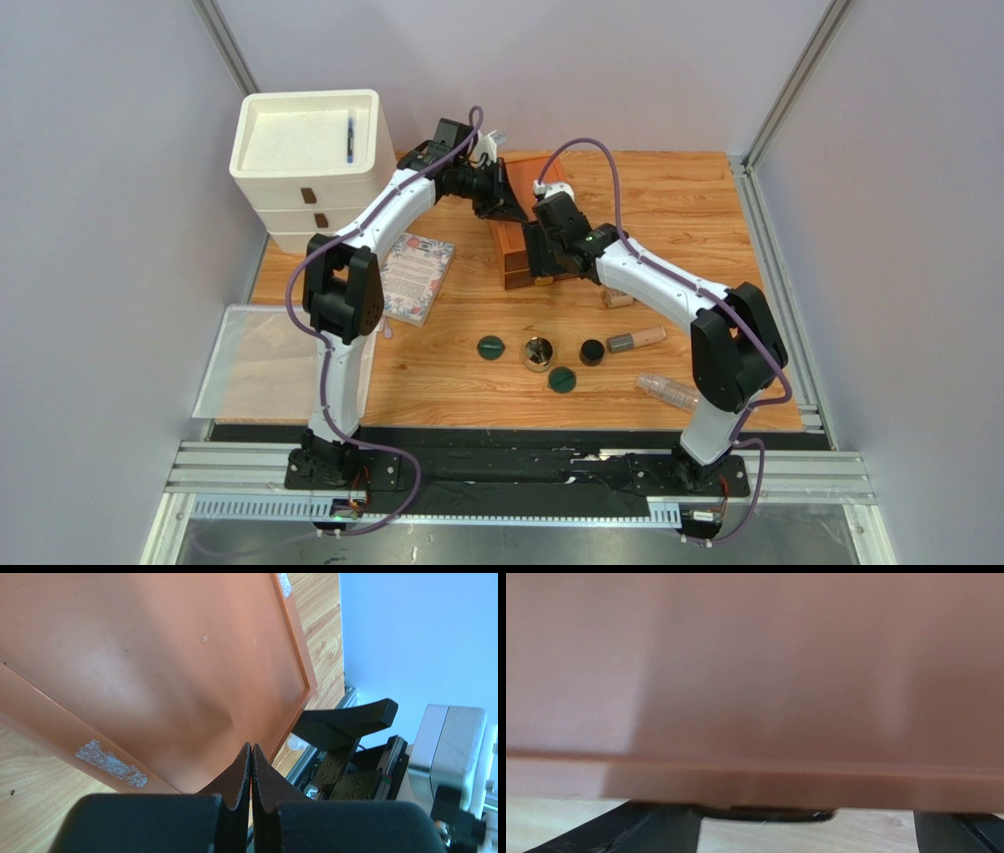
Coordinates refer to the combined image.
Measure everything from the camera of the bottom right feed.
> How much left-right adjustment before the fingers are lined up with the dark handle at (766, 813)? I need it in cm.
left 0.9
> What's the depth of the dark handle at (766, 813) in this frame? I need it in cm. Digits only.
10.9
